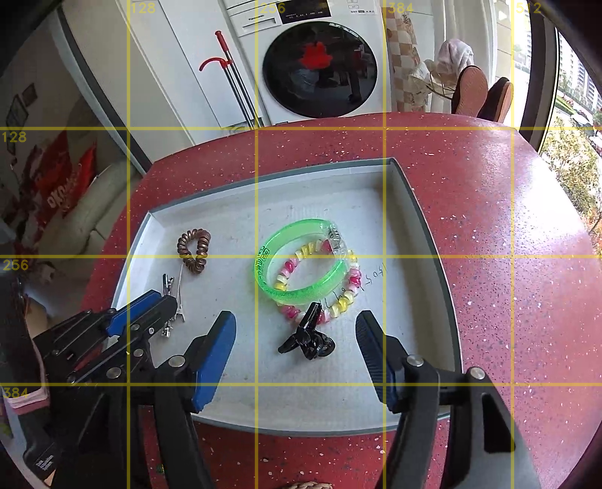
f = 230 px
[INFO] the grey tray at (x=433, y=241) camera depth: 5 inches
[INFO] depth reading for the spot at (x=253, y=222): 9 inches
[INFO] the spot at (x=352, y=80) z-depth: 31 inches
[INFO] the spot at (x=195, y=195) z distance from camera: 9 inches
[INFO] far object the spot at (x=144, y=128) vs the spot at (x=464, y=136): the spot at (x=144, y=128)
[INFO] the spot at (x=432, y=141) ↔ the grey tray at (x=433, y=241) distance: 8 inches
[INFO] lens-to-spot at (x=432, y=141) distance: 10 inches
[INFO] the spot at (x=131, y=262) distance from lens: 9 inches
